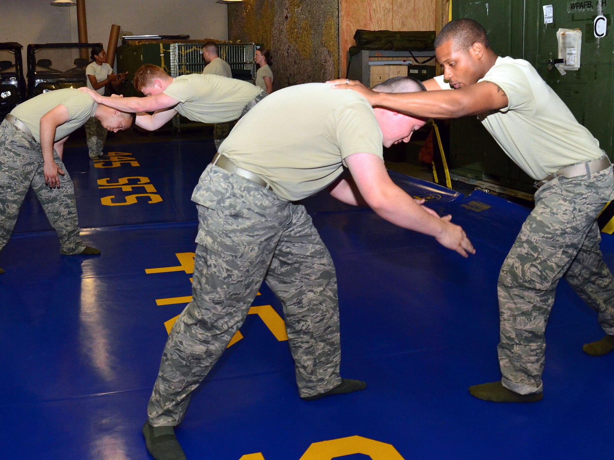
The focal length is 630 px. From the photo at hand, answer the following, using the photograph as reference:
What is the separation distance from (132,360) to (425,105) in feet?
6.60

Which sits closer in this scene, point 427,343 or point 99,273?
point 427,343

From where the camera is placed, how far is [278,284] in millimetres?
2658

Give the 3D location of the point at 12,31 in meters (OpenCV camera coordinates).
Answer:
(-7.77, -5.26, 16.67)

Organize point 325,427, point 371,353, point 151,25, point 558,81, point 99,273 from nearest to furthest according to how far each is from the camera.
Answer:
point 325,427 < point 371,353 < point 99,273 < point 558,81 < point 151,25

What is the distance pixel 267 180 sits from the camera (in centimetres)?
233

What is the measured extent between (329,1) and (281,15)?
3.01 m

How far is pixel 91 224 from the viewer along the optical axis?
608 cm

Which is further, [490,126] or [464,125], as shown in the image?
[464,125]

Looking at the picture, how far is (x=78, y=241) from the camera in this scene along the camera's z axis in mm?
5105

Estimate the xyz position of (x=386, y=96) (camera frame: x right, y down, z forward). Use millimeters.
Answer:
(288, -485, 2288)

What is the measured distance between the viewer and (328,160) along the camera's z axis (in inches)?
90.0

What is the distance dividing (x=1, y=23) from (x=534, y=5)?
14966 millimetres

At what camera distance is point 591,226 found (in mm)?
2900

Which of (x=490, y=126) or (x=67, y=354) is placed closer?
(x=490, y=126)

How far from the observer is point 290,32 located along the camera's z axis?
1344 cm

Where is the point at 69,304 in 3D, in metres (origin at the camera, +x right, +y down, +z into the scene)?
(-1.54, 0.48, 4.10)

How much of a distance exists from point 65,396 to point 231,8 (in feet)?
53.5

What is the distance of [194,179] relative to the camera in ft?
27.6

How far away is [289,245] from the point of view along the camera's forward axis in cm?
257

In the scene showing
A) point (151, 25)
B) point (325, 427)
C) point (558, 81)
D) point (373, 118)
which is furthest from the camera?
point (151, 25)

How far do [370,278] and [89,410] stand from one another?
2253 millimetres

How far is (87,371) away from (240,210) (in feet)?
4.77
